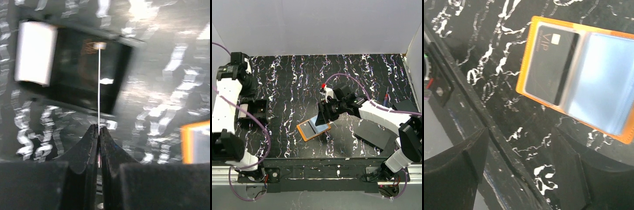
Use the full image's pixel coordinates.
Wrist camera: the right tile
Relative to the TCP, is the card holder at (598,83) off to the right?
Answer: Yes
